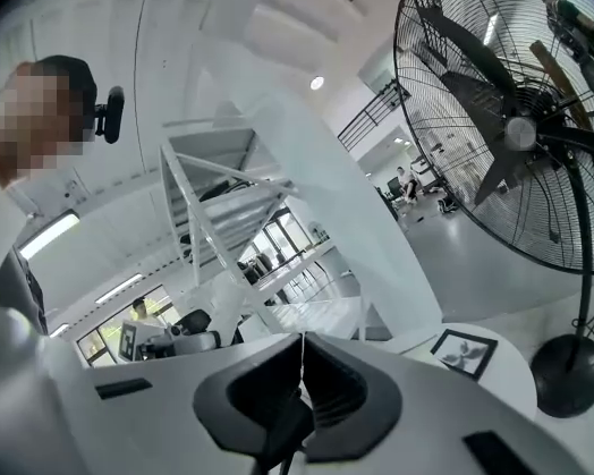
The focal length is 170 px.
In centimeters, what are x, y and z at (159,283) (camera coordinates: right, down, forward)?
(-376.0, 120.1, 387.8)

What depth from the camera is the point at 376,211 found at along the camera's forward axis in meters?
0.720

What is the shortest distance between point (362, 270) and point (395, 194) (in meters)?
5.303

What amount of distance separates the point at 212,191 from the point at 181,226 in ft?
2.352

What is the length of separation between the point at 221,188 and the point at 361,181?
2.498ft

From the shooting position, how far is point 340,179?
0.683 meters

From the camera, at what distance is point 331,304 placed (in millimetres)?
1183

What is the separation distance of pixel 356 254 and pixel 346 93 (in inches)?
243.84

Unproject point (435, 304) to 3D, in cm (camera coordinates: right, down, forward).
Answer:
(76.6, 36.2, 73.4)

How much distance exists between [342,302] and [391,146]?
218.68 inches

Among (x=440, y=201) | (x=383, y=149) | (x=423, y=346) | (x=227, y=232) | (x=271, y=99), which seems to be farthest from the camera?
(x=383, y=149)

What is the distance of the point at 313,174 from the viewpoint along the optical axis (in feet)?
2.366

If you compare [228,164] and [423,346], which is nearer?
[423,346]

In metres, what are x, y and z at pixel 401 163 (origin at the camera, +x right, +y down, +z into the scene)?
(3.229, -2.351, 4.606)

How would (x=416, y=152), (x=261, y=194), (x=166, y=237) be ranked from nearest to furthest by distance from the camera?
(x=261, y=194) < (x=166, y=237) < (x=416, y=152)

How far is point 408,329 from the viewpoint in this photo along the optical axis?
67.5 centimetres

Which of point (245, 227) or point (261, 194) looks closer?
point (261, 194)

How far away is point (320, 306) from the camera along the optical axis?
126.4 centimetres

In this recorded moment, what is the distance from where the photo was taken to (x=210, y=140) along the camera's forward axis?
2.775ft

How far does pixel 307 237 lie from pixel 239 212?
4.858 metres

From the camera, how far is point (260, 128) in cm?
79.7

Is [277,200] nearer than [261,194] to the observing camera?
No

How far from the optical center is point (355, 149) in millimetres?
5264
